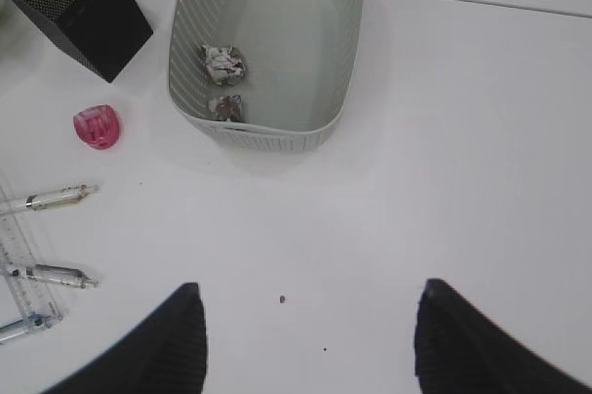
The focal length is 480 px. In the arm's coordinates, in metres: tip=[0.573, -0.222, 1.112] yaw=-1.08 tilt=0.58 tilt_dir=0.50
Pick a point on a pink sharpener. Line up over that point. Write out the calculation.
Pink sharpener: at (96, 125)
Where the gripper would land: (304, 273)
Gap right in the image ~ -0.199 m
Gap up in the image ~ 0.144 m
Image right, in the arm's axes = (cos(yaw), sin(yaw)) = (cos(-1.08), sin(-1.08)) = (0.471, -0.882)
Image up, in the arm's axes = (-sin(yaw), cos(yaw)) = (0.882, 0.471)
Move = gap right * image right + gap up * image up = -0.199 * (0.471, -0.882) + 0.144 * (0.882, 0.471) = (0.033, 0.243) m
New position = tip + move = (0.573, -0.222) + (0.033, 0.243) = (0.606, 0.021) m
Distance to move = sqrt(0.033**2 + 0.243**2) = 0.245 m
Lined up already (within 0.02 m)? 0.245 >= 0.02, so no
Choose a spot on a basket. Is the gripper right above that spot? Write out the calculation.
Basket: at (294, 27)
Where the gripper would land: (304, 273)
Gap right in the image ~ -0.008 m
Gap up in the image ~ 0.254 m
Image right, in the arm's axes = (cos(yaw), sin(yaw)) = (cos(-1.08), sin(-1.08)) = (0.471, -0.882)
Image up, in the arm's axes = (-sin(yaw), cos(yaw)) = (0.882, 0.471)
Move = gap right * image right + gap up * image up = -0.008 * (0.471, -0.882) + 0.254 * (0.882, 0.471) = (0.220, 0.127) m
New position = tip + move = (0.573, -0.222) + (0.220, 0.127) = (0.793, -0.095) m
Distance to move = sqrt(0.220**2 + 0.127**2) = 0.254 m
Lined up (within 0.02 m)? 0.254 >= 0.02, so no
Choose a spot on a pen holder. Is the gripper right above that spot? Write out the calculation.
Pen holder: at (92, 18)
Where the gripper would land: (304, 273)
Gap right in the image ~ -0.181 m
Gap up in the image ~ 0.221 m
Image right, in the arm's axes = (cos(yaw), sin(yaw)) = (cos(-1.08), sin(-1.08)) = (0.471, -0.882)
Image up, in the arm's axes = (-sin(yaw), cos(yaw)) = (0.882, 0.471)
Move = gap right * image right + gap up * image up = -0.181 * (0.471, -0.882) + 0.221 * (0.882, 0.471) = (0.110, 0.264) m
New position = tip + move = (0.573, -0.222) + (0.110, 0.264) = (0.683, 0.042) m
Distance to move = sqrt(0.110**2 + 0.264**2) = 0.286 m
Lined up (within 0.02 m)? 0.286 >= 0.02, so no
